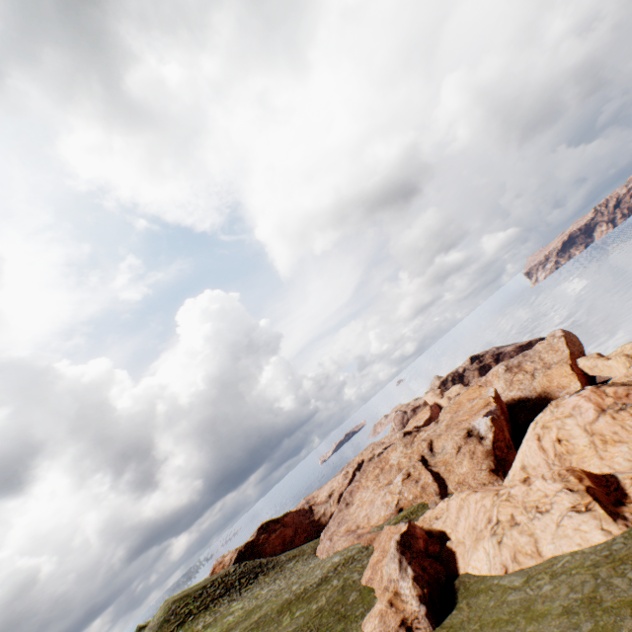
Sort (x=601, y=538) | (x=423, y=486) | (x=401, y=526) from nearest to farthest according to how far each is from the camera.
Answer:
1. (x=601, y=538)
2. (x=401, y=526)
3. (x=423, y=486)

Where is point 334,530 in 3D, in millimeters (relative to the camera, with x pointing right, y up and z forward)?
(2730, -32094, 47219)

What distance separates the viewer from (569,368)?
2110 inches

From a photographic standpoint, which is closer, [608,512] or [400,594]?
[608,512]

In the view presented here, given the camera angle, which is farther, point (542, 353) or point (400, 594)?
point (542, 353)

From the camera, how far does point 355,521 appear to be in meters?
45.7

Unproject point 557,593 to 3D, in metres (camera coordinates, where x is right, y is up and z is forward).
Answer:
(10.23, -11.78, 13.39)

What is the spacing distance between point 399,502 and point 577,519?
29853mm

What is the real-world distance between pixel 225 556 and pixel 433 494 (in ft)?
170

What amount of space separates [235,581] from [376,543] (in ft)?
87.2

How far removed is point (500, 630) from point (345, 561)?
2386cm

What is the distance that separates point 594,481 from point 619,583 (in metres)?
7.91

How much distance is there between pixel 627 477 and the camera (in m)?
17.6

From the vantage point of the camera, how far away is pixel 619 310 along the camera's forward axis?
2889 inches

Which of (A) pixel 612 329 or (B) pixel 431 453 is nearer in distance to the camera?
(B) pixel 431 453

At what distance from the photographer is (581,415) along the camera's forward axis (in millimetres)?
24281

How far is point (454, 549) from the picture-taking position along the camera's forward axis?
2355 centimetres

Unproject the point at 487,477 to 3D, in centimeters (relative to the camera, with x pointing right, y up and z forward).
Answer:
(1921, -1811, 3544)

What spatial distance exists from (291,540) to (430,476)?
37.2m

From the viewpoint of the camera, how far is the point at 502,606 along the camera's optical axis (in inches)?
598

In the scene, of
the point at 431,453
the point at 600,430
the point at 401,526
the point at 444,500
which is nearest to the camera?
the point at 600,430

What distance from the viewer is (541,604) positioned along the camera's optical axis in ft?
43.7

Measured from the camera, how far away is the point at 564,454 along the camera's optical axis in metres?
23.6
